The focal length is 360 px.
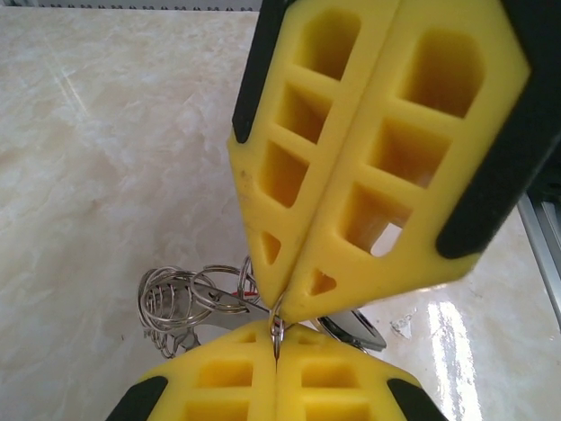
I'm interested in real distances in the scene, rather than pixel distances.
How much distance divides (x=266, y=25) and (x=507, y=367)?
9.76 inches

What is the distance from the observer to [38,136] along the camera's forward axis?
0.366m

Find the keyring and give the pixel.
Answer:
(177, 303)

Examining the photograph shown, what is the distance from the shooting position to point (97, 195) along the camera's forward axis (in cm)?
31.4

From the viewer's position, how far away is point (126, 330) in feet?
0.783

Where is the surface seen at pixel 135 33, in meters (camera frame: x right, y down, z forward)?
(-0.208, -0.253, 0.499)

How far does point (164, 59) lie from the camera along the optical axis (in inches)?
17.83

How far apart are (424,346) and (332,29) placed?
0.222m

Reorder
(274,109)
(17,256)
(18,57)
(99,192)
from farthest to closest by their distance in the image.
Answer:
(18,57), (99,192), (17,256), (274,109)

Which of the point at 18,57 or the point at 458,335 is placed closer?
the point at 458,335

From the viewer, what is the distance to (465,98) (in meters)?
0.054

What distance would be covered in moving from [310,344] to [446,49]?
6.1 centimetres

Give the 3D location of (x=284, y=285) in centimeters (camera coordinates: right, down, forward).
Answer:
(0.1, 1.5, 7.0)

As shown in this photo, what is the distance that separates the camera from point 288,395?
5.9 cm

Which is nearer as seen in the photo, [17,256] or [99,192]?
[17,256]

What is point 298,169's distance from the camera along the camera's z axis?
74mm

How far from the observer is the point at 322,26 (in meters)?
0.060
